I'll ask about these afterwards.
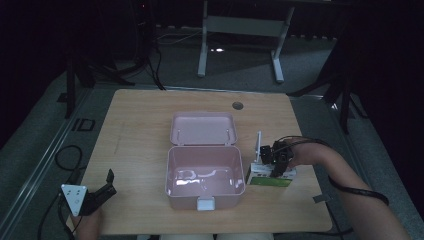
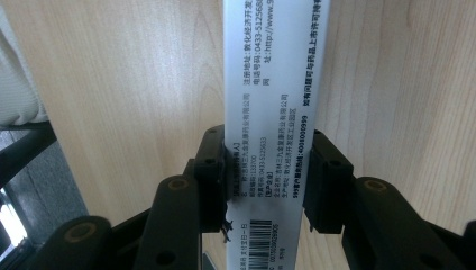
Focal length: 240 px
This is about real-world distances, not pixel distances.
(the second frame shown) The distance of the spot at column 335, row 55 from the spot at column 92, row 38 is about 161 millimetres.
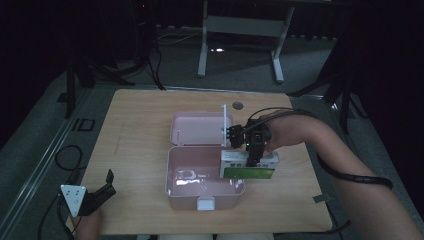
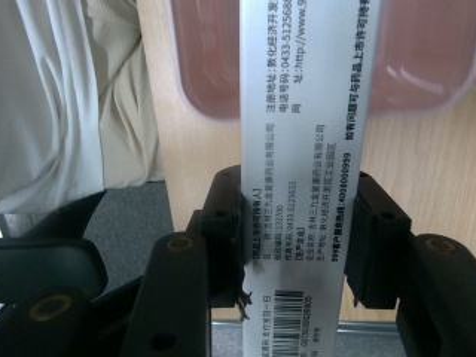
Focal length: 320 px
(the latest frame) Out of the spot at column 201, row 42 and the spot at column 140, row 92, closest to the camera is the spot at column 201, row 42.
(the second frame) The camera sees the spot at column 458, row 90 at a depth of 166 millimetres.
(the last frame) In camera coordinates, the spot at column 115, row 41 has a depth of 345 millimetres.
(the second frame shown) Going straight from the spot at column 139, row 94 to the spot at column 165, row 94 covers 19 millimetres.
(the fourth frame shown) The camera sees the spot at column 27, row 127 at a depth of 322 millimetres.
